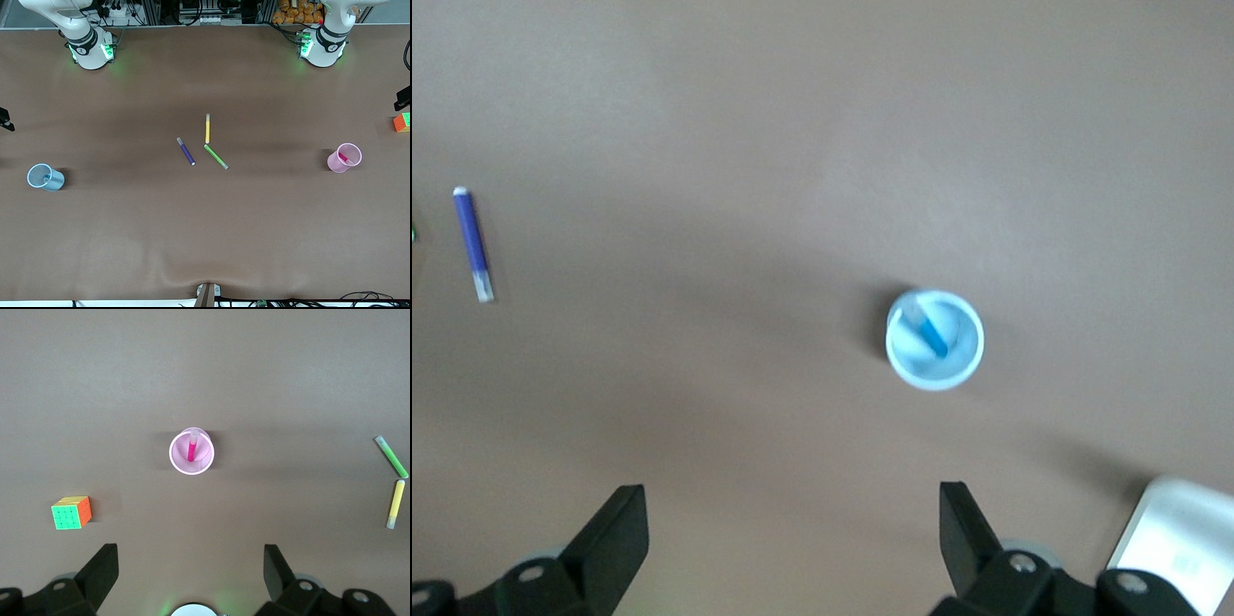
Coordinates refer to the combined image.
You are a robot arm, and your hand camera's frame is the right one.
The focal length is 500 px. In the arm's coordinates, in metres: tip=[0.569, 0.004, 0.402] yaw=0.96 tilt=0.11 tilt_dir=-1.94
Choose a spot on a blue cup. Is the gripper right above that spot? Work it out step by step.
Blue cup: at (934, 338)
Spot straight below the gripper: (852, 311)
Error right in the image ≈ 0.091 m
Error up in the image ≈ -0.028 m
Image right, in the arm's axes = (cos(yaw), sin(yaw)) = (cos(0.96), sin(0.96)) = (0.574, 0.819)
Image up, in the arm's axes = (-sin(yaw), cos(yaw)) = (-0.819, 0.574)
Move = error right × image right + error up × image up = 0.091 × (0.574, 0.819) + (-0.028) × (-0.819, 0.574) = (0.075, 0.058) m
New position = tip + move = (0.569, 0.004) + (0.075, 0.058) = (0.644, 0.062) m
Distance to move = √(0.075² + 0.058²) = 0.095 m
Lined up (within 0.02 m)? 0.095 ≥ 0.02, so no
